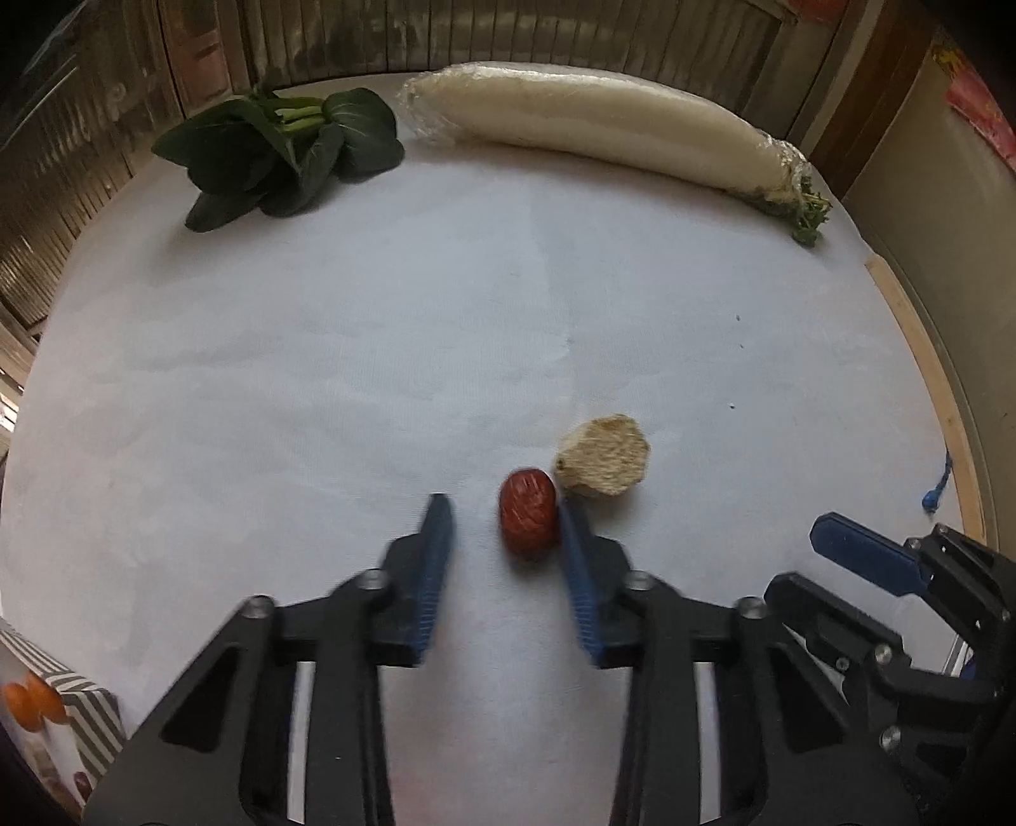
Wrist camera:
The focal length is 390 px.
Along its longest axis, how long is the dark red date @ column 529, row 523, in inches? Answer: 1.2 inches
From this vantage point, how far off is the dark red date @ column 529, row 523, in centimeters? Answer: 11.6 centimeters
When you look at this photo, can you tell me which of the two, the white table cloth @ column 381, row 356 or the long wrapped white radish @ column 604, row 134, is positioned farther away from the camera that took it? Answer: the long wrapped white radish
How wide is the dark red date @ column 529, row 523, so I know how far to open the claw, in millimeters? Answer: 19 millimeters
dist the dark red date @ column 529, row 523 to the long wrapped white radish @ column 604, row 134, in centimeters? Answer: 23.7 centimeters
